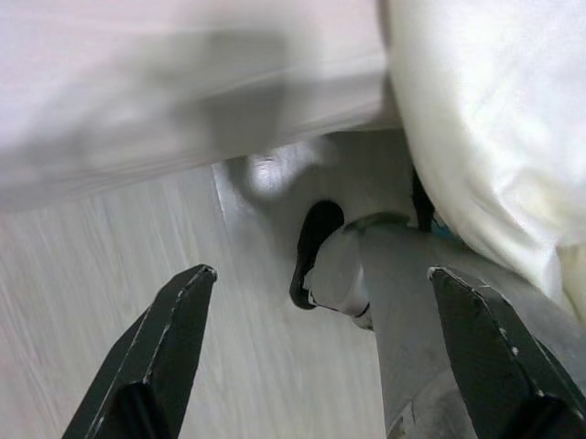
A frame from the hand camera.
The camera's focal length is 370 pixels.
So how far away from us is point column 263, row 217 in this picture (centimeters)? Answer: 62.2 centimeters
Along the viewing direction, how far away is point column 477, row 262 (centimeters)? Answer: 19.4 centimeters
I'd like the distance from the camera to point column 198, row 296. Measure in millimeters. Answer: 97 millimeters
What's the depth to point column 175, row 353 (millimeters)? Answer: 79 millimeters
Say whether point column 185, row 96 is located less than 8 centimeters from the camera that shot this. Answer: nope
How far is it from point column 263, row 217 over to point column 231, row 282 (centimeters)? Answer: 12.5 centimeters
